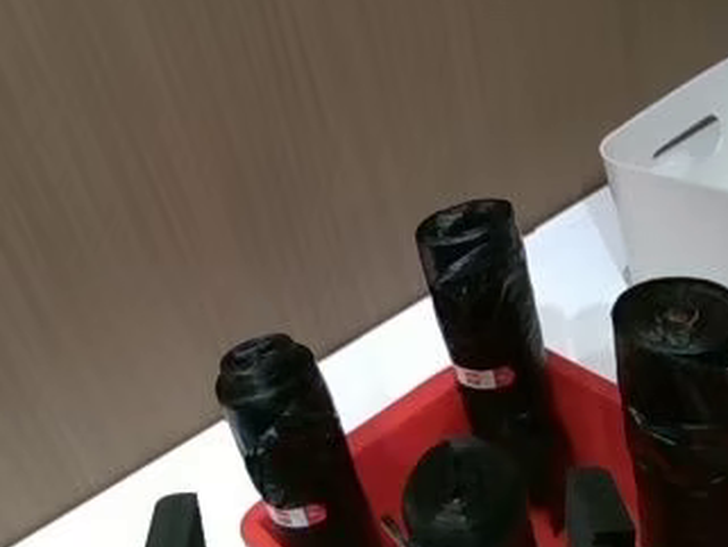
the spot at x=12, y=309 range from camera:
507mm.
farther from camera (the spot at x=75, y=455 vs the spot at x=239, y=380):
The spot at x=75, y=455.
more distant of the spot at x=636, y=396 / the spot at x=196, y=421:
The spot at x=196, y=421.
depth reading for the spot at x=289, y=407:
358mm.
the spot at x=62, y=484 depth from viewpoint:
562mm.
